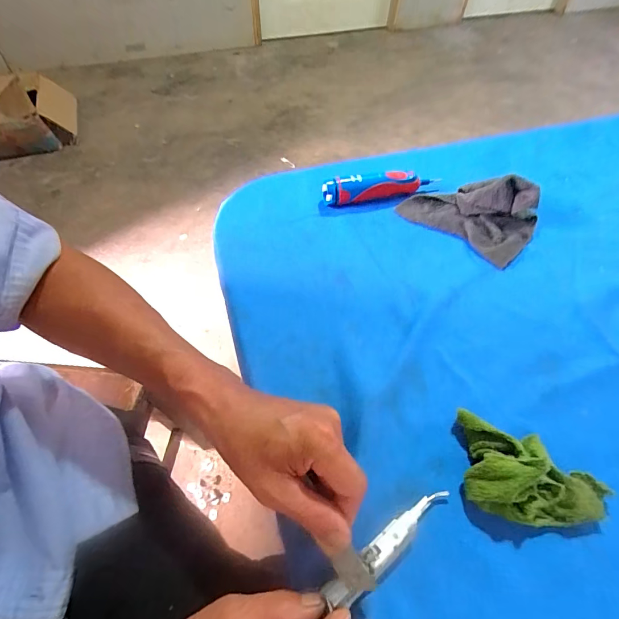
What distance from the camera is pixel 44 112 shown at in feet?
4.78

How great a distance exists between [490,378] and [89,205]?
1615 mm

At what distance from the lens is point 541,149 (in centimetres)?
54.7

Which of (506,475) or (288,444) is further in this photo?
(506,475)

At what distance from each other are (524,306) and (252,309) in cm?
29.9

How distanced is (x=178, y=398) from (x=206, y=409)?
0.03 m

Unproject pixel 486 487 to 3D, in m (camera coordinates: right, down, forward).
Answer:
(0.138, 0.138, 0.289)

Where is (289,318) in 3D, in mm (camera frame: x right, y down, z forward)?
(-21, 10, 394)

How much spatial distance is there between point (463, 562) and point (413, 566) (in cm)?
4.0

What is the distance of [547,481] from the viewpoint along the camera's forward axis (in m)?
0.29

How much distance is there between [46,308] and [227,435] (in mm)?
184

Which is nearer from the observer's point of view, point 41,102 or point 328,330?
point 328,330

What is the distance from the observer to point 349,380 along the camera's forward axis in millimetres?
357

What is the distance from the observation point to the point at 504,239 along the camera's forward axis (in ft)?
1.48

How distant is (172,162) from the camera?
1444 mm

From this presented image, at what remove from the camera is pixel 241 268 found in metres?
0.43

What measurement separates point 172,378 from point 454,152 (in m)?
0.49

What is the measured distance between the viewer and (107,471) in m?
0.35

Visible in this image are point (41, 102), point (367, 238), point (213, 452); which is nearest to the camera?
point (367, 238)

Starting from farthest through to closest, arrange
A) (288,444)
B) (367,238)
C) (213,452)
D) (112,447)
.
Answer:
1. (213,452)
2. (367,238)
3. (112,447)
4. (288,444)

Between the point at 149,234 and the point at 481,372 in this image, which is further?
the point at 149,234

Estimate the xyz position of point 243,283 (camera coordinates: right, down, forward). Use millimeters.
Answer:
(-75, -30, 419)

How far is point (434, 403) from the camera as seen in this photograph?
1.156 feet
